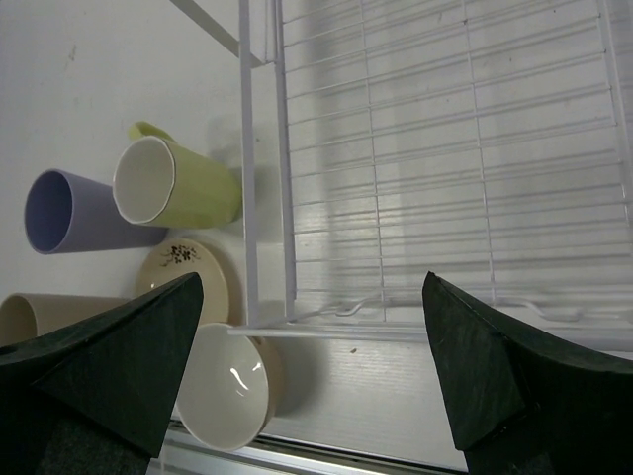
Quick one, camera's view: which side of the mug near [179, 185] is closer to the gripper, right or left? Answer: right
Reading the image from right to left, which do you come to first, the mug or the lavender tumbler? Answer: the mug
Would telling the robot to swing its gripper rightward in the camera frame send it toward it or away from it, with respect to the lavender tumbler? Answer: away from it
